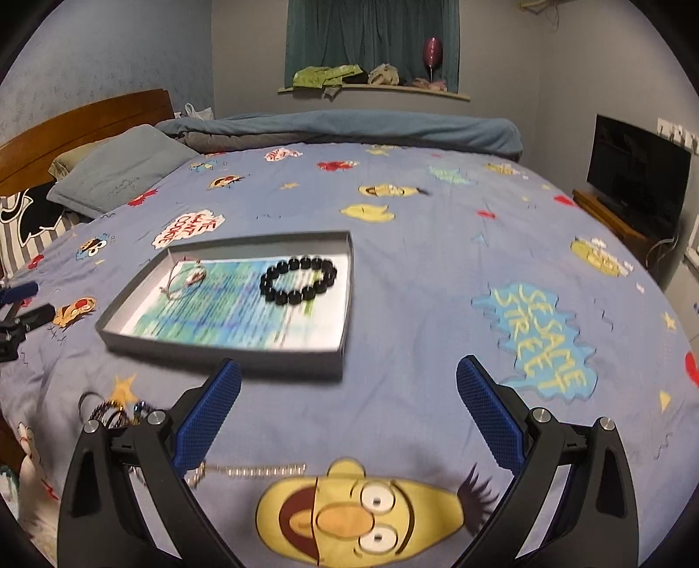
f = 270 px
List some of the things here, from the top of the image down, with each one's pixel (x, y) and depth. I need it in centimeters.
1. yellow-green cloth: [309, 77]; 172.5 cm
2. folded blue blanket: [500, 136]; 90.6 cm
3. black bead bracelet: [293, 297]; 27.8 cm
4. gray shallow box: [327, 363]; 19.3 cm

